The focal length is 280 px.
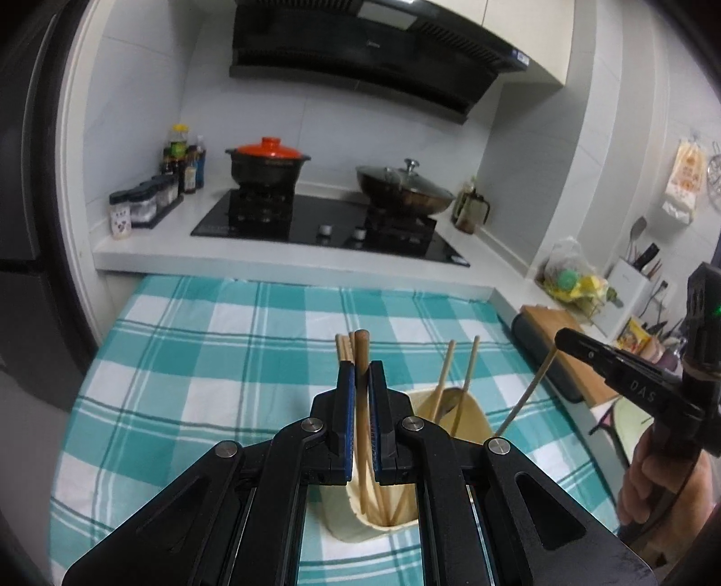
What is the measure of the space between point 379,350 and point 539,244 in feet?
2.228

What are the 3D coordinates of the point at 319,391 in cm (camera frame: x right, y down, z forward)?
(-5.6, 13.3, 38.1)

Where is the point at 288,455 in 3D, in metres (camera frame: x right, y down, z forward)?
(-0.018, 0.042, 0.064)

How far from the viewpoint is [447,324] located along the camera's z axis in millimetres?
592

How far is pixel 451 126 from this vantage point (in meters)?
0.934

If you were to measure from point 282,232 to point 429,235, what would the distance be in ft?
1.460

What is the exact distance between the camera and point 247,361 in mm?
391

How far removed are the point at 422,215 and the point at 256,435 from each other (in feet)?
2.337

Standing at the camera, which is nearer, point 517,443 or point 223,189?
point 517,443

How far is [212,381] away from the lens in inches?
13.51

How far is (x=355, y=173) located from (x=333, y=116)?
246mm

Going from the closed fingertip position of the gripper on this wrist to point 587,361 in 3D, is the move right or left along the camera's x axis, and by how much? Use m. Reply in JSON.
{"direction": "right", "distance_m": 0.167}

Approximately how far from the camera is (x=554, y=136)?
64.0 centimetres

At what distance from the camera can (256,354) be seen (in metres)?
0.405

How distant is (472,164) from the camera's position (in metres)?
1.040

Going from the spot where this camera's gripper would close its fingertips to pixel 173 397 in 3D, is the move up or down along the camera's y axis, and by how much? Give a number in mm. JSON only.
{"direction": "down", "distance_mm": 99}

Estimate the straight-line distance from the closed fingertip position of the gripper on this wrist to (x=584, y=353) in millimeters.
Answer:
165

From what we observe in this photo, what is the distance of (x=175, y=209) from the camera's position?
659 mm

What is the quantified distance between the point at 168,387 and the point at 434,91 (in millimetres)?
1093

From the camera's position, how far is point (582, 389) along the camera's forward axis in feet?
1.268

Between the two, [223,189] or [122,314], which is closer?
[122,314]

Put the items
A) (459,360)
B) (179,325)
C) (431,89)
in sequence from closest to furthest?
(179,325) < (459,360) < (431,89)

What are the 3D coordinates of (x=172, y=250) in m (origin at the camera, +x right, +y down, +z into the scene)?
(-0.388, -0.101, 0.484)

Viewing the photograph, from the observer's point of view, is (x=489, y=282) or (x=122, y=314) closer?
(x=122, y=314)

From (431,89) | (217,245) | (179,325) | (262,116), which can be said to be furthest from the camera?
(262,116)

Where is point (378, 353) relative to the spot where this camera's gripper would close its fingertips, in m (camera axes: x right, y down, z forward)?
(0.035, 0.060, 0.343)

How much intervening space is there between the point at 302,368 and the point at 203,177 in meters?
0.853
